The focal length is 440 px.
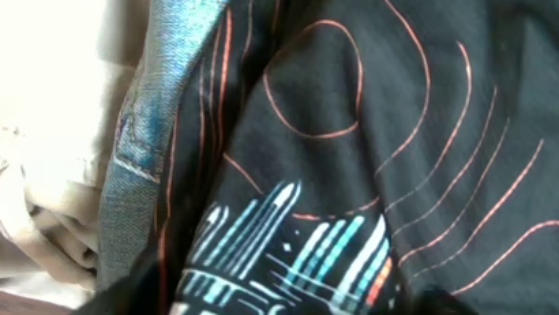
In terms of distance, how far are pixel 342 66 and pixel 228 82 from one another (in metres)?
0.026

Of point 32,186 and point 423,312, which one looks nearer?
point 423,312

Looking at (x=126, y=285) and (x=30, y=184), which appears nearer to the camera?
(x=126, y=285)

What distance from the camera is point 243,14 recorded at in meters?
0.104

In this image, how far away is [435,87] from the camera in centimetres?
10.2

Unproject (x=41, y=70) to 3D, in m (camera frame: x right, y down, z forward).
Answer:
(-0.061, -0.022, 0.112)

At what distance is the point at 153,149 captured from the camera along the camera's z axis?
10.5 cm

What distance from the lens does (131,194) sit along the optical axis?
10.6 centimetres

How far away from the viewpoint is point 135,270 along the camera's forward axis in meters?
0.085

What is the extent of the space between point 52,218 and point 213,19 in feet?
0.214

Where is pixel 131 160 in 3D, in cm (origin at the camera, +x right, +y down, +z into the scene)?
(-3.5, 0.1, 10.6)

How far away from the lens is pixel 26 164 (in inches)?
4.31

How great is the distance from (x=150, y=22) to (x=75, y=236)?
59 millimetres

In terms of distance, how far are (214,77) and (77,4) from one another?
0.163 ft

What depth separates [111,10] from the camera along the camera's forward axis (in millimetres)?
123

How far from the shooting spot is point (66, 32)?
4.58 inches

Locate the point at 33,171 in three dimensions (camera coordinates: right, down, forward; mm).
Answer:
(-61, 3, 110)

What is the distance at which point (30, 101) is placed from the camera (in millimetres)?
110

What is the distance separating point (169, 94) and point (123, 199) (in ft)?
0.090

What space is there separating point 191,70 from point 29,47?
0.147 feet

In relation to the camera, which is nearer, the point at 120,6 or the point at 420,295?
the point at 420,295
